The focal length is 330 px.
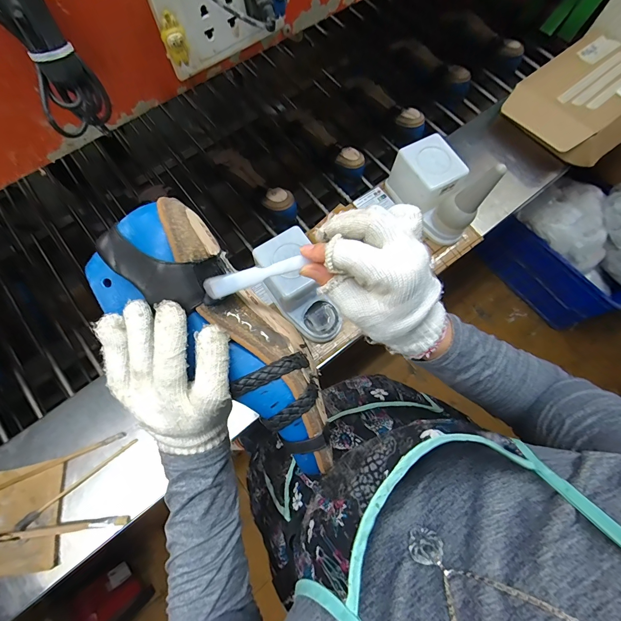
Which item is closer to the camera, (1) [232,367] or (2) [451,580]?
(2) [451,580]

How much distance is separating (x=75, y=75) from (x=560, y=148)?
903 millimetres

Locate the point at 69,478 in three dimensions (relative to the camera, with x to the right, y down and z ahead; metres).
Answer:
(-0.401, 0.279, 0.543)

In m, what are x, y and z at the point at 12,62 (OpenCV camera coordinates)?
(-0.204, -0.169, 0.223)

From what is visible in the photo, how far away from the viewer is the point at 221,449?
0.997 feet

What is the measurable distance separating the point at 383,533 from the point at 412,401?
0.228 m

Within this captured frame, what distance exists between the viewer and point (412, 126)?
0.766 m

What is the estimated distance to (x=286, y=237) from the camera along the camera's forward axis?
570 millimetres

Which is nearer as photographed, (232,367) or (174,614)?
(232,367)

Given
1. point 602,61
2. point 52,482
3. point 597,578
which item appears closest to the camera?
point 597,578

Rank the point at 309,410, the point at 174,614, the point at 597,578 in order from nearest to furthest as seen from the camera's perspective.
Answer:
1. the point at 597,578
2. the point at 309,410
3. the point at 174,614

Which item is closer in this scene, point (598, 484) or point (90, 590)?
point (598, 484)

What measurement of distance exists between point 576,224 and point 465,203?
929 millimetres

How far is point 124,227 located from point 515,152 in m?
0.895

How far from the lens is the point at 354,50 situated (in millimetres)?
1066

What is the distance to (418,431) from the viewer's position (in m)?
0.233

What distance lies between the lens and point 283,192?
0.694 meters

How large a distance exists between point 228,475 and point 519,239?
147.8cm

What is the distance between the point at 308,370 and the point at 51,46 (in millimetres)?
267

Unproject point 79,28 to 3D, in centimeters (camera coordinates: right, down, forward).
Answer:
(-16.4, -20.0, 23.2)

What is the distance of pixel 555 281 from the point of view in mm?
1349

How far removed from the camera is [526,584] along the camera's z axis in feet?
0.517

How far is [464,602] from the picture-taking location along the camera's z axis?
16.7cm
